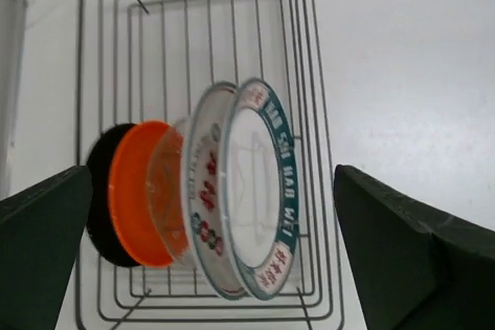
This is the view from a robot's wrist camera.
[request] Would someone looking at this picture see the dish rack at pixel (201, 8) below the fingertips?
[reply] No
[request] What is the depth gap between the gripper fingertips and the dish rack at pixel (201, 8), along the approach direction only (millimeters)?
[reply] 380mm
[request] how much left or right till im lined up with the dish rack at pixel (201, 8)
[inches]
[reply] Left: 0.9in
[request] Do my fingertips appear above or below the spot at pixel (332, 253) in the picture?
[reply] Above
